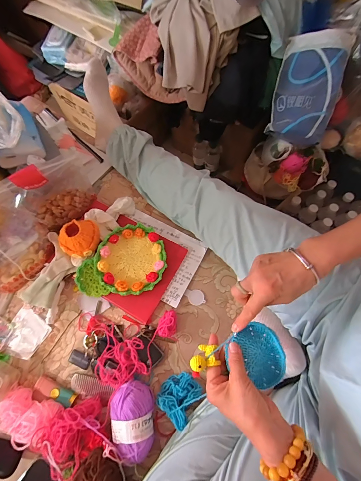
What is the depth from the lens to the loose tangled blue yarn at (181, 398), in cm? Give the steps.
Opposite edges: (193, 376), (166, 416)
Actual size across the line of sight ≈ 8.4 cm
Apparent size = √((193 - 166)² + (416 - 376)²) = 48 px
Focal length ≈ 260 px
Depth = focal length × actual size / apparent size = 260 × 8.4 / 48 = 45.5 cm
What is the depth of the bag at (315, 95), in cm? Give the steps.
Opposite edges: (327, 28), (294, 146)
Actual size across the line of sight ≈ 34.5 cm
Apparent size = √((327 - 294)² + (146 - 28)²) = 123 px
Depth = focal length × actual size / apparent size = 260 × 34.5 / 123 = 72.9 cm
